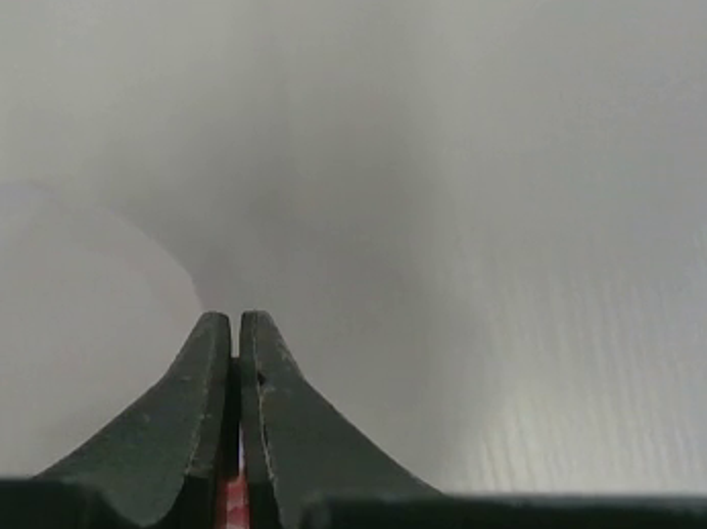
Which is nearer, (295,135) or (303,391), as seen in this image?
(303,391)

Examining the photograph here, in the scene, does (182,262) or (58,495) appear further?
(182,262)

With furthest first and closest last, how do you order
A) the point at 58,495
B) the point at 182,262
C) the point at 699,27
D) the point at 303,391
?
the point at 182,262 > the point at 699,27 > the point at 303,391 > the point at 58,495

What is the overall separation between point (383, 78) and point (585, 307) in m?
0.110

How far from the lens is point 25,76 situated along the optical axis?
35.5 centimetres

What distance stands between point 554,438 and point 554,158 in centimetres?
9.7

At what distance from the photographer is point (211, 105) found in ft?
1.070

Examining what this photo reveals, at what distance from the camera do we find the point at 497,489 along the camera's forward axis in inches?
11.61

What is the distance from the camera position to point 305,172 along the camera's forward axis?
0.314 meters

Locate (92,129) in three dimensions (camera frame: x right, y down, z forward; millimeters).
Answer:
(-116, -60, 344)

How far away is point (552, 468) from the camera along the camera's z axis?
28.9 cm

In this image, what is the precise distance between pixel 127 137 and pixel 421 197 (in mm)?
132

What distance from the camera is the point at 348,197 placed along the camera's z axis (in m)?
0.309

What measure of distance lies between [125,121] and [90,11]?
0.180 ft

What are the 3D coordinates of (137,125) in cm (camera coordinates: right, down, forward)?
(-9.3, -6.0, 33.7)

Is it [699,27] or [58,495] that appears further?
[699,27]

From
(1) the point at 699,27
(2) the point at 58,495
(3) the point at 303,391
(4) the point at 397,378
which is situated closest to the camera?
(2) the point at 58,495

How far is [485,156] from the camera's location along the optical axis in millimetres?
294

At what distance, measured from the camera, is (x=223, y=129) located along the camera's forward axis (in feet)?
1.065

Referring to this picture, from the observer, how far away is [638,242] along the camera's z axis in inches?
10.99

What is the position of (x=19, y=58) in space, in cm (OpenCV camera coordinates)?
(-15.7, -9.7, 35.6)

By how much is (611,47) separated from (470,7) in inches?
2.01

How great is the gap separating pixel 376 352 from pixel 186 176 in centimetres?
10.7
